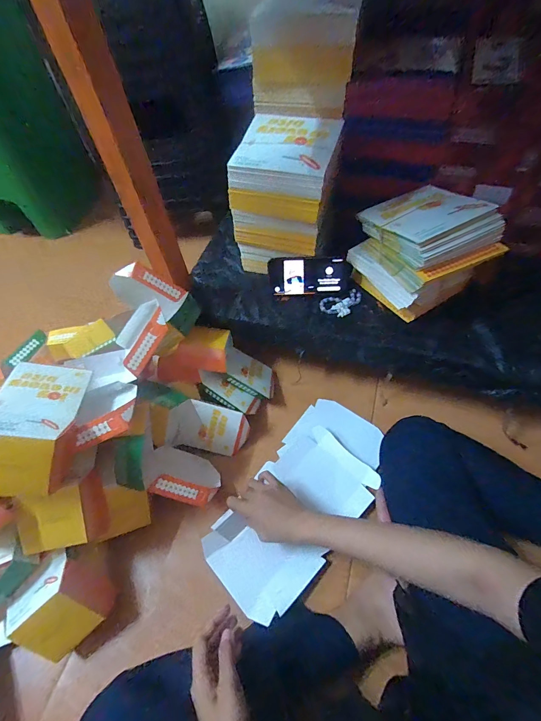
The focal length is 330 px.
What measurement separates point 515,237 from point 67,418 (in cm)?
95.4

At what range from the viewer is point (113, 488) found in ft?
1.786

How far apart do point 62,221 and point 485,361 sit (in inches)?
51.56

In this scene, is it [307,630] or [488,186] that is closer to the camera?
[307,630]

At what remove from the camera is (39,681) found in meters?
0.498

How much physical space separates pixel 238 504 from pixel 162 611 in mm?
215

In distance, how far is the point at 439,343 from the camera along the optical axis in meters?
0.621

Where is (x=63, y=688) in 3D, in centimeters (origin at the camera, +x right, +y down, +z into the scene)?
(-31.3, 49.4, 49.8)

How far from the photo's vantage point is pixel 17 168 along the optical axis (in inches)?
39.60

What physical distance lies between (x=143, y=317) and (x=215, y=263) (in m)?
0.246

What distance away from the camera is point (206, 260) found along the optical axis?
2.637 ft

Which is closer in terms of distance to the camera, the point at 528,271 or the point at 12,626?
the point at 12,626

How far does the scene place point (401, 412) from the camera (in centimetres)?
70.3

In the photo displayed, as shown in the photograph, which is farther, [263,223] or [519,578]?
[263,223]

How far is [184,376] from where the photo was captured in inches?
26.18

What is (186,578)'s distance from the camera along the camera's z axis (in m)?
0.566

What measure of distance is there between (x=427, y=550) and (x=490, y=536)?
0.249 m

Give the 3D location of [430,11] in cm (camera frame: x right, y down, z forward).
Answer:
(28.6, -62.3, 59.1)

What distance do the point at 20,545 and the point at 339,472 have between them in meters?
0.521

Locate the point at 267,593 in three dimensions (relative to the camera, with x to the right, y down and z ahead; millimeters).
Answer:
(-4, 373, 528)

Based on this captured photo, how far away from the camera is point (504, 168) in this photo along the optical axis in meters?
0.630

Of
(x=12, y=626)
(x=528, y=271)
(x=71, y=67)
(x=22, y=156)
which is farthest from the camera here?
(x=22, y=156)

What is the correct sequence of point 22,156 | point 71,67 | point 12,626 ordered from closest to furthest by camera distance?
point 71,67 < point 12,626 < point 22,156
